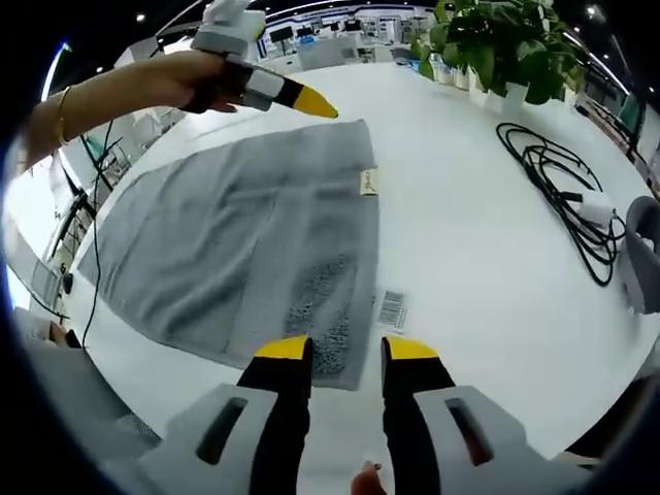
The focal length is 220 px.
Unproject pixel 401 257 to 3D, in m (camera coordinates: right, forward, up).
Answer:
(0.045, 0.161, -0.011)

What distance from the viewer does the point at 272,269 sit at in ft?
0.56

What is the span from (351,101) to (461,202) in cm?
32.9

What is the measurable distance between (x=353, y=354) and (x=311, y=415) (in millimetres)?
49

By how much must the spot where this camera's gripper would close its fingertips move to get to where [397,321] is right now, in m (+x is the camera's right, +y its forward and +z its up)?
(0.025, 0.006, 0.004)

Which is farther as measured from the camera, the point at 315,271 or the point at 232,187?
the point at 232,187

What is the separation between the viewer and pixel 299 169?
246 mm

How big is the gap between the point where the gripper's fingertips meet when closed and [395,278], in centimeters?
4.6

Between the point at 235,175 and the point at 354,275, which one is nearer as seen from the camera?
the point at 354,275

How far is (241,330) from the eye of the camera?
14.1 centimetres

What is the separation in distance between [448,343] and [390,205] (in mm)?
126

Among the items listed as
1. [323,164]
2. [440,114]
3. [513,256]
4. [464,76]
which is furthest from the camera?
[464,76]

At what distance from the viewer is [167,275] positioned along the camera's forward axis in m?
0.18

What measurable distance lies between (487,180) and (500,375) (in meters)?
0.20

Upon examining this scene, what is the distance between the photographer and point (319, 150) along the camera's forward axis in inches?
10.49

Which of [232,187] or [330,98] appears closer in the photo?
[232,187]

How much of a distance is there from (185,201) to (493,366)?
388mm

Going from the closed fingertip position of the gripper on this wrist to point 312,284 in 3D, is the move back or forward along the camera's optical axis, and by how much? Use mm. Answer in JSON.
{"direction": "forward", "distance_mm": 30}

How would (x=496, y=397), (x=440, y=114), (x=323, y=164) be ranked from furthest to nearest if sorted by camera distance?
(x=440, y=114) > (x=323, y=164) > (x=496, y=397)

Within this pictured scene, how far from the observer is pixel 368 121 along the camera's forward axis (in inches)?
12.08

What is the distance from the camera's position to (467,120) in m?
0.29

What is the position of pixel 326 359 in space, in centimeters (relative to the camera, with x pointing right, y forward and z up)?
(-1.0, 12.5, -7.4)

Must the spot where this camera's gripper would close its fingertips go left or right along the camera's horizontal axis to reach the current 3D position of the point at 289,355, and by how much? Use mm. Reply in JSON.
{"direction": "left", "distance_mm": 35}

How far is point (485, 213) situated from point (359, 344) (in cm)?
16.1

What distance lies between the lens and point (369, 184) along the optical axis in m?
0.21

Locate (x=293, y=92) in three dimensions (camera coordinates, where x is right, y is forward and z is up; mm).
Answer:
(-47, 173, 146)

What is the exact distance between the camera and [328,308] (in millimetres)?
145
